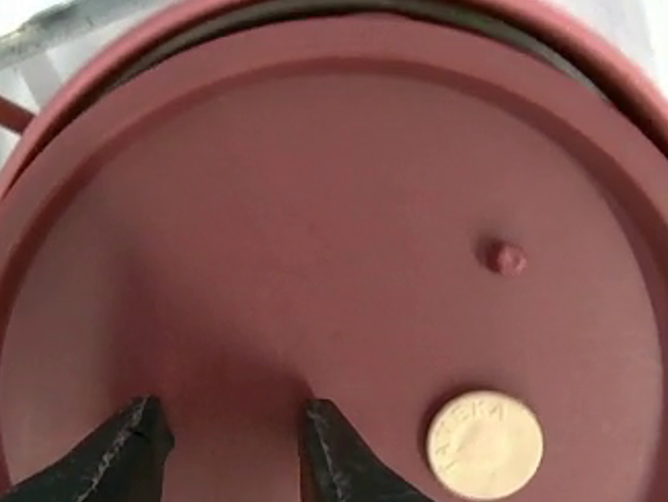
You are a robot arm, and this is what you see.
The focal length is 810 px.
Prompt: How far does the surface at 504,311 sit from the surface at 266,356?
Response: approximately 4.3cm

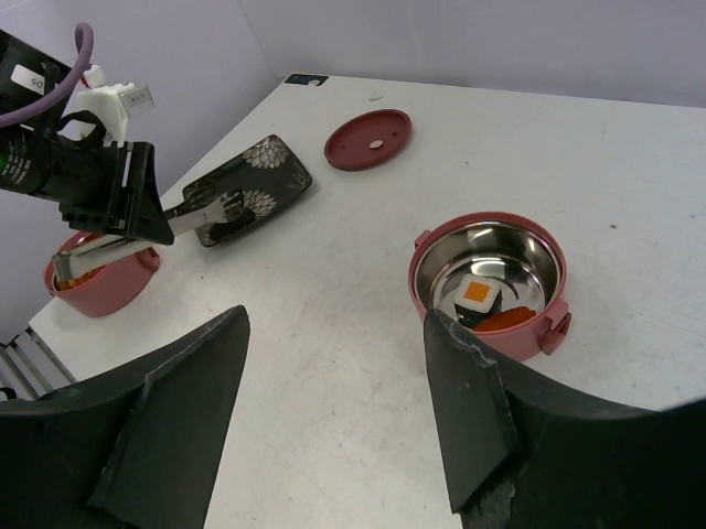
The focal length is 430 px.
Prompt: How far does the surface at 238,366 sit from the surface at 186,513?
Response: approximately 5.1cm

